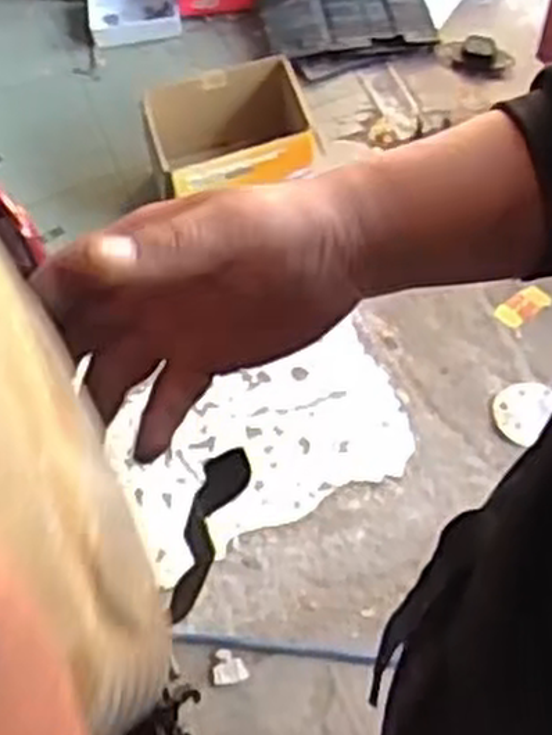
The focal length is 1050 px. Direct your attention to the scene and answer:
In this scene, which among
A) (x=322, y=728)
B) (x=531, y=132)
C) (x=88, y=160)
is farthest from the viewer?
(x=88, y=160)

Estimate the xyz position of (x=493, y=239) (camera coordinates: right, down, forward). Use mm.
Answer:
(103, -61, 492)

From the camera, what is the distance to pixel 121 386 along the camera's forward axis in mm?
514

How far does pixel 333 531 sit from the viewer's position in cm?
161.7

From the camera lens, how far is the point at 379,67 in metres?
2.04

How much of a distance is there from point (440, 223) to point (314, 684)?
1.16 m

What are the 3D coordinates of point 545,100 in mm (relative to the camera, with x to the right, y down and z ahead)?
(127, -125, 476)

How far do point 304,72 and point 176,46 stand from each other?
0.897ft

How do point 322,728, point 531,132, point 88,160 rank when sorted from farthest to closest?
point 88,160, point 322,728, point 531,132

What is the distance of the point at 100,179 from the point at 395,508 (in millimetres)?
807

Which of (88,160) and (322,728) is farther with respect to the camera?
(88,160)

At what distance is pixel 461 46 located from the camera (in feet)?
6.67

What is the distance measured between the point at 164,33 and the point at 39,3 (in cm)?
25.6

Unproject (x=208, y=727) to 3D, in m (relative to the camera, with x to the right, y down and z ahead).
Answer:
(-0.086, 0.468, 1.477)

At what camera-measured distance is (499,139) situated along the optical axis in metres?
0.48

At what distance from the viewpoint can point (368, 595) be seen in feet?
5.22

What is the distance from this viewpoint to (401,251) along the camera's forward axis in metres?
0.49

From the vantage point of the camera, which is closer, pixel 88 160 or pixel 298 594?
pixel 298 594

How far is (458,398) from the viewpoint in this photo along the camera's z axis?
1.71m

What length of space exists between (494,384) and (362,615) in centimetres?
42.6

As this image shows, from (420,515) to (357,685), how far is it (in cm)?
25.8

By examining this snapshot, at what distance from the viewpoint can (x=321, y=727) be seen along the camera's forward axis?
1.49 metres

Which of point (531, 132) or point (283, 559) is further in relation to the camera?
point (283, 559)
